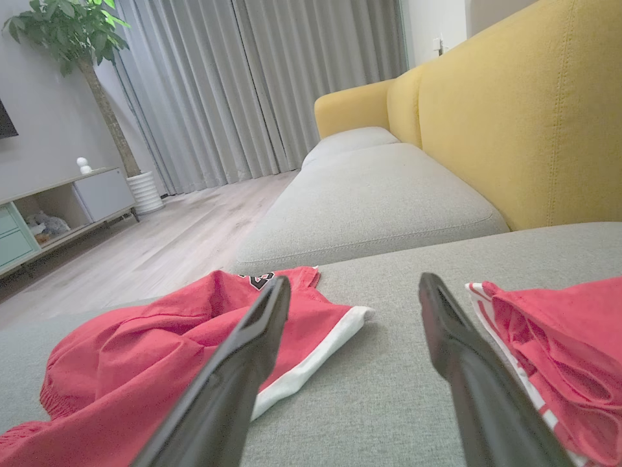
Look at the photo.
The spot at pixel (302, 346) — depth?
240mm
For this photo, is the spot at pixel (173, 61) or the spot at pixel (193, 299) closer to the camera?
the spot at pixel (193, 299)
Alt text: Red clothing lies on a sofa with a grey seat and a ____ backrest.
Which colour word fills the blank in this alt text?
Yellow
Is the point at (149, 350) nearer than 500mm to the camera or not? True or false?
true
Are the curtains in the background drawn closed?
Yes, the grey curtains are drawn closed.
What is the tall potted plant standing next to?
It's next to the low cabinet, by the curtains.
